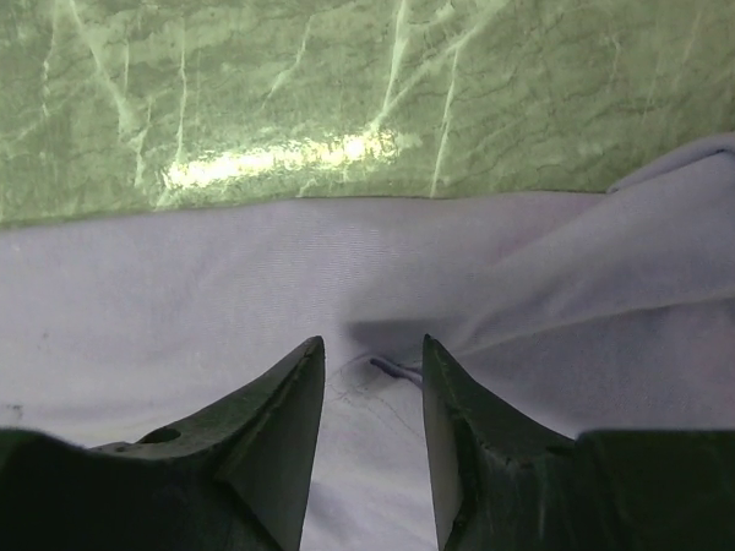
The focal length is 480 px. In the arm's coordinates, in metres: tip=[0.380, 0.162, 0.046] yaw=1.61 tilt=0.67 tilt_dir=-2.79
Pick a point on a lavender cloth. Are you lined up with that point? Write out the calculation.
Lavender cloth: at (170, 294)
Where the gripper would land, going straight down: (381, 337)
Offset right in the image ≈ -0.094 m
Offset up in the image ≈ 0.005 m
Image right, in the arm's axes = (cos(yaw), sin(yaw)) = (cos(1.61), sin(1.61)) = (-0.039, 0.999)
Image up, in the arm's axes = (-sin(yaw), cos(yaw)) = (-0.999, -0.039)
Move = offset right × image right + offset up × image up = -0.094 × (-0.039, 0.999) + 0.005 × (-0.999, -0.039) = (-0.001, -0.094) m
Target = tip + move = (0.380, 0.162) + (-0.001, -0.094) = (0.379, 0.068) m
Length of the move = √((-0.001)² + (-0.094)²) = 0.094 m
Lined up (within 0.02 m)? 0.094 ≥ 0.02, so no
